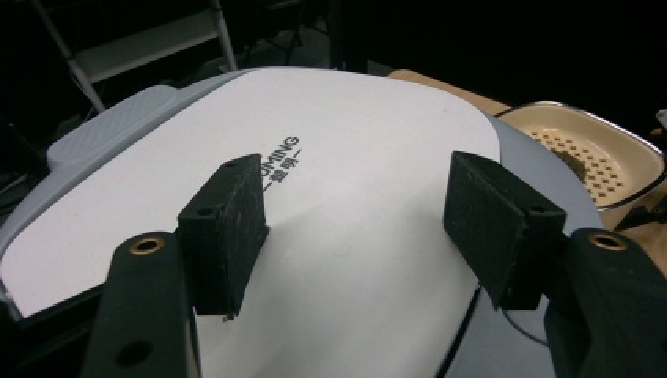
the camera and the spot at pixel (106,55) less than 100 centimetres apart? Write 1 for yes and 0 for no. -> 0
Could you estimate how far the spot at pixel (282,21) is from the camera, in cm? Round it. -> Roughly 217 centimetres from the viewpoint.
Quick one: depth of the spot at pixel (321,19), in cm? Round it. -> Looks like 215 centimetres.
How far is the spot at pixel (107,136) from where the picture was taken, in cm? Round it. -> 16 centimetres, roughly.
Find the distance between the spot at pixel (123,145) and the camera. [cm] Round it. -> Estimated at 15 centimetres.
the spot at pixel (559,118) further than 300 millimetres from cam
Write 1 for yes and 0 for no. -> 1
